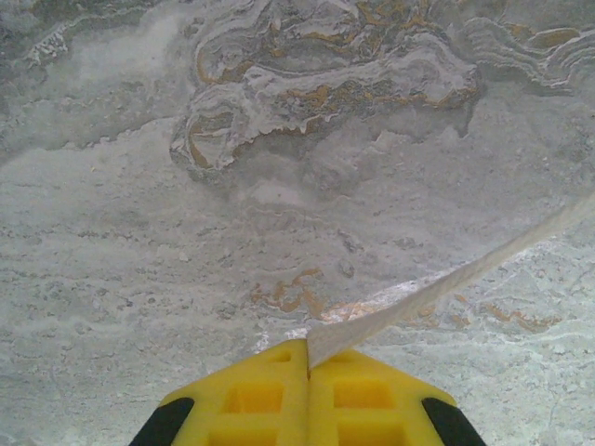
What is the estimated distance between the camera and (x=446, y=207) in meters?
0.133

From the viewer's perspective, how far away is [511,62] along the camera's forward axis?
12.3 centimetres

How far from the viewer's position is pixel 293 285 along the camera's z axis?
0.448 ft

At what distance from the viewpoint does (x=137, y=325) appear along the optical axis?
136 mm

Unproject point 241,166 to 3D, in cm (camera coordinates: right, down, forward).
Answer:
(-2.1, -1.9, 12.5)

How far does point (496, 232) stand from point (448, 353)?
0.053 m

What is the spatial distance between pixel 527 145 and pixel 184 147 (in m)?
0.121

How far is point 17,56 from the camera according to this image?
112 mm

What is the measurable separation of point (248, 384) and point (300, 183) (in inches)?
2.89

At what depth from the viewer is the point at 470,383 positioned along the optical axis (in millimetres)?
153

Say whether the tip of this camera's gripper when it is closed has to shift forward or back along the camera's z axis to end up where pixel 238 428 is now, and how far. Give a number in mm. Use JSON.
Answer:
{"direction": "back", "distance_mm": 35}

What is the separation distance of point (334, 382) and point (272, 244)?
0.227 ft

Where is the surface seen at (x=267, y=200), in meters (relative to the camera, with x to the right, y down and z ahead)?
(-0.012, -0.008, 0.128)

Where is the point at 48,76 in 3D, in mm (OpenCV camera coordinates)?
(-80, -46, 114)

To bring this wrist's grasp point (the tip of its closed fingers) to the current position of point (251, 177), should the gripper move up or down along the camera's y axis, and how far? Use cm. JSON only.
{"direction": "up", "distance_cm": 5.1}

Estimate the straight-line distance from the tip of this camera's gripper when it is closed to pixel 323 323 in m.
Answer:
0.049

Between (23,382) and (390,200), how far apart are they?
155 millimetres

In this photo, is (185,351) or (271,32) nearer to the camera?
(271,32)

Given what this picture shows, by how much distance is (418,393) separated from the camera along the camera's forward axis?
6.3 cm

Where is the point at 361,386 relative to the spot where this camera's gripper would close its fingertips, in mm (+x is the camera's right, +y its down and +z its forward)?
(10, -3, -22)

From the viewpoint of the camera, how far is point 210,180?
0.125 meters

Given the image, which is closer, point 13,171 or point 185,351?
point 13,171

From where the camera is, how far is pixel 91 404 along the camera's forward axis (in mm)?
143

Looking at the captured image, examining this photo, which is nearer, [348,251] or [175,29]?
[175,29]

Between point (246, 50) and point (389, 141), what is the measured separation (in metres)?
0.056
